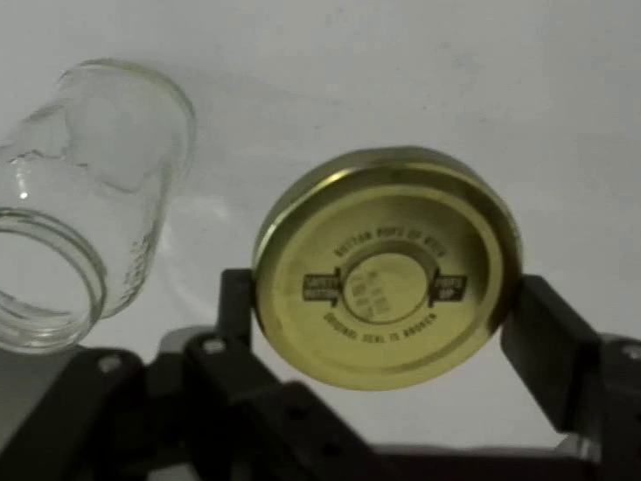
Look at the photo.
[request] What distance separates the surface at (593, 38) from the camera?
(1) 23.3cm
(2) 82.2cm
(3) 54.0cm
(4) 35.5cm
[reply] 4
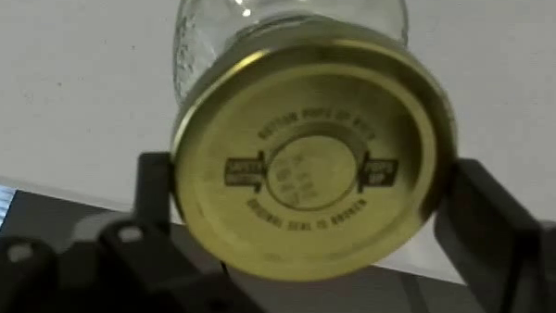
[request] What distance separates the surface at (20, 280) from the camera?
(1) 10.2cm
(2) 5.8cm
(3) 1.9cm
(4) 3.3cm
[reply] 1
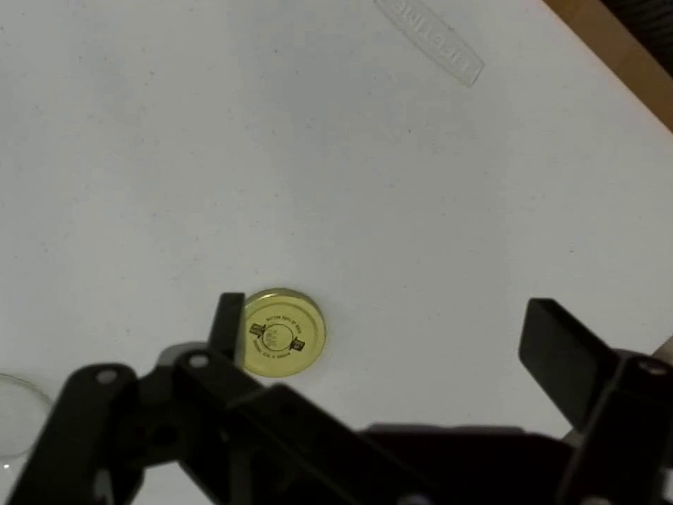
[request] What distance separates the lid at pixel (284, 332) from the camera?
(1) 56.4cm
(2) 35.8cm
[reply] 2
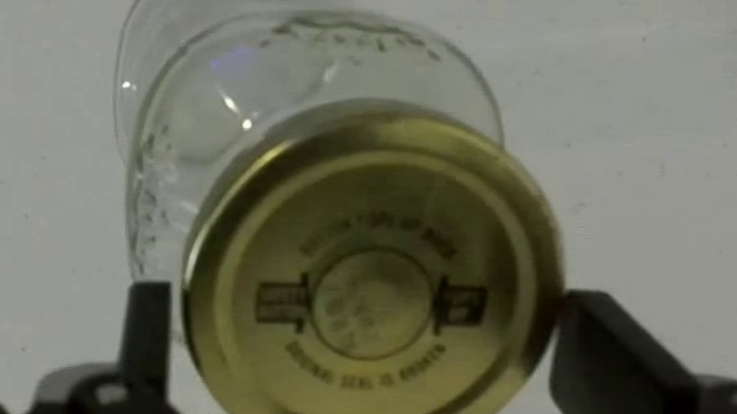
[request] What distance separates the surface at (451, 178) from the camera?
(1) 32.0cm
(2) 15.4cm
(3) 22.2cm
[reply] 2
